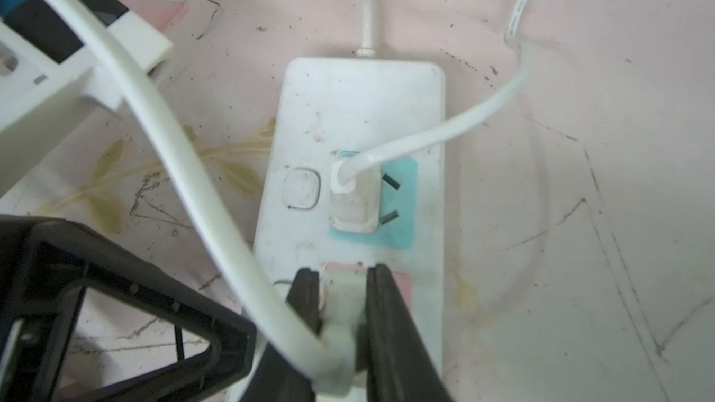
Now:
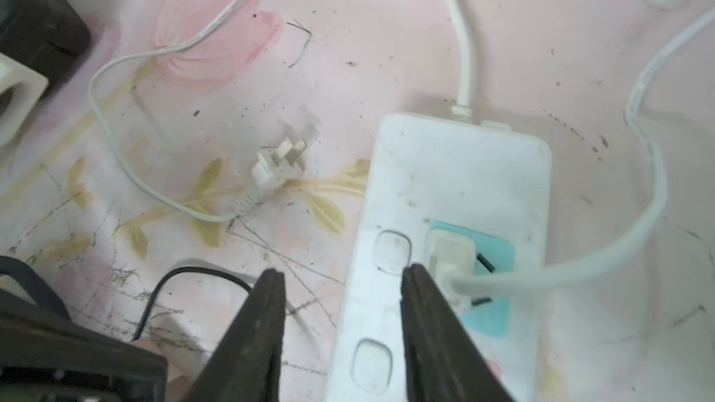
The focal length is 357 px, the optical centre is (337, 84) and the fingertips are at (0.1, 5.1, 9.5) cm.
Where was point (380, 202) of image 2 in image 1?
[287, 143]
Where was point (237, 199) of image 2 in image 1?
[141, 179]
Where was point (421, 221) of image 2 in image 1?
[328, 154]
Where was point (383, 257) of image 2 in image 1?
[293, 194]
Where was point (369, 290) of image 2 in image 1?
[279, 231]
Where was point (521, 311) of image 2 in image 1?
[425, 217]
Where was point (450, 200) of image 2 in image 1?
[355, 129]
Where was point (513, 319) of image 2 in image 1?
[418, 228]
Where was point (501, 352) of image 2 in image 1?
[410, 262]
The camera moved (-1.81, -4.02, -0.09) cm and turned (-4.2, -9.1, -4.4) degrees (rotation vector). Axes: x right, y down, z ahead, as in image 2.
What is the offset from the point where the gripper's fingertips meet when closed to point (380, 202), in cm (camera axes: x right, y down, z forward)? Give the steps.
Same point in image 1: (287, 143)
Lens distortion: small
Corrected for the turn = (287, 143) rotated by (4.2, 9.1, 4.4) degrees = (341, 114)
Disparity in y = 114 - 202 = -88 px
Pixels from centre = 114 - 84 = 30 px
Depth = (focal length * move down - pixels from centre * move ahead) / disparity = (357 * (-4.02) - 30 * (-0.09)) / (-88) = (-1435.14 - (-2.7)) / (-88) = -1432.44 / (-88) = 16.3 cm
Right of the camera ~ 2.0 cm
Down from the camera ~ 5.0 cm
Offset = (right, down, depth) - fingertips = (2.0, 5.0, 16.3) - (0.1, 5.1, 9.5) = (1.9, -0.1, 6.8) cm
Would the fingertips close on that exact spot? no
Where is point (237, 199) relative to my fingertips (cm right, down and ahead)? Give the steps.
Same point in image 1: (141, 179)
Lens distortion: small
Corrected for the turn = (141, 179) rotated by (4.2, 9.1, 4.4) degrees = (207, 134)
Disparity in y = 134 - 199 = -65 px
Pixels from centre = 134 - 84 = 50 px
Depth = (focal length * move down - pixels from centre * move ahead) / disparity = (357 * (-4.02) - 50 * (-0.09)) / (-65) = (-1435.14 - (-4.5)) / (-65) = -1430.64 / (-65) = 22.0 cm
Right of the camera ~ -6.2 cm
Down from the camera ~ 6.6 cm
Offset = (right, down, depth) - fingertips = (-6.2, 6.6, 22.0) - (0.1, 5.1, 9.5) = (-6.3, 1.5, 12.5) cm
Would the fingertips close on that exact spot? no
